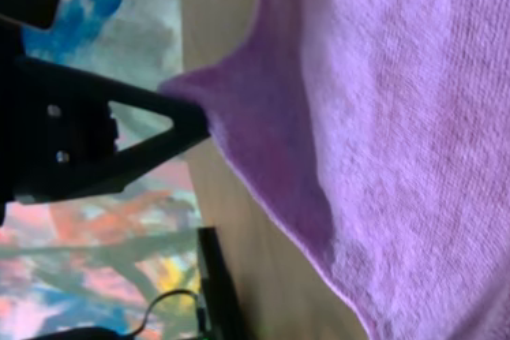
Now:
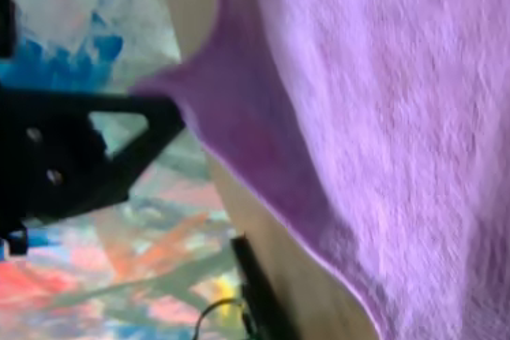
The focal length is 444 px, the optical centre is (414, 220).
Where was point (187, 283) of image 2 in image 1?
[132, 258]
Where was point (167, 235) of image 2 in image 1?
[122, 205]
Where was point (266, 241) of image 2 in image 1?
[240, 238]
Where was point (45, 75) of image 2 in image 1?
hidden
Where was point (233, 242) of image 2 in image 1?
[201, 231]
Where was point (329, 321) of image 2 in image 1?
[299, 334]
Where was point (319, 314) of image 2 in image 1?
[289, 324]
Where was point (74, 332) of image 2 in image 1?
out of view
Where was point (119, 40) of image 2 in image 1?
out of view
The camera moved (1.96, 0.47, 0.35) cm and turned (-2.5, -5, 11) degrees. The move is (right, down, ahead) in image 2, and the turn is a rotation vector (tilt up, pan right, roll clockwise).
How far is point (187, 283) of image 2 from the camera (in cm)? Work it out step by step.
Match in image 1: (132, 258)
Lens distortion: small
Without the rotation = (132, 258) rotated by (2.5, 5, -11) degrees = (194, 284)
Disparity in x = 194 - 187 = 7 px, too small to triangulate
Estimated depth ≈ 131.5 cm
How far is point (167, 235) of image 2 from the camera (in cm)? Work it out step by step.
Match in image 1: (122, 205)
Lens distortion: small
Without the rotation = (122, 205) rotated by (2.5, 5, -11) degrees = (175, 237)
Disparity in x = 175 - 167 = 8 px, too small to triangulate
Estimated depth ≈ 120.8 cm
